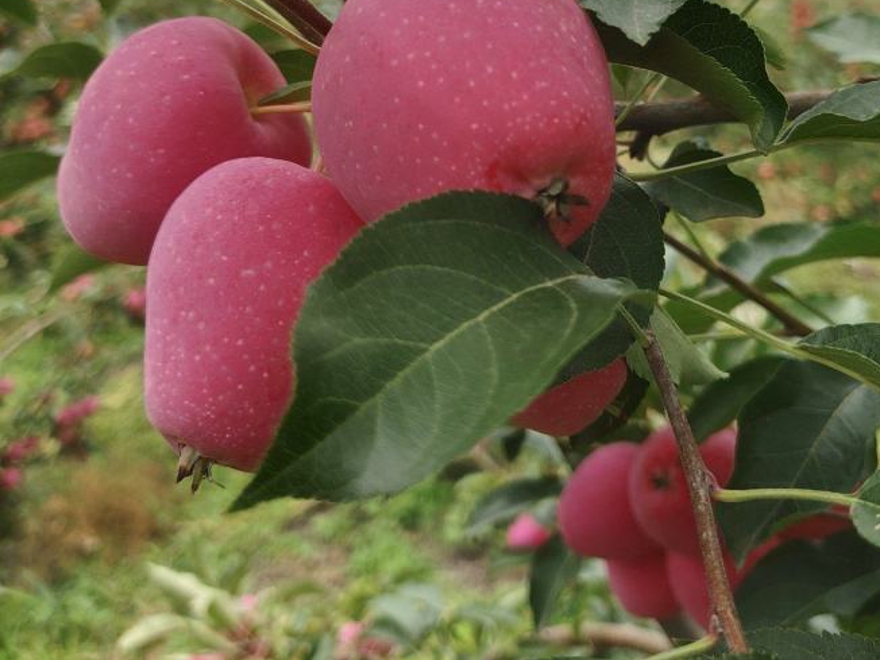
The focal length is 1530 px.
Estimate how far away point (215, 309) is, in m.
0.259
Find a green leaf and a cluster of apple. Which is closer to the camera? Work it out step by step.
Green leaf: at (425, 339), depth ≈ 22.2 cm
Cluster of apple: at (382, 146), depth ≈ 24.8 cm
Compare the depths: 22.2 < 24.8
Closer to the camera: green leaf
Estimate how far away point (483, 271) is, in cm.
23.2
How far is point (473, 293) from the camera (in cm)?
22.9
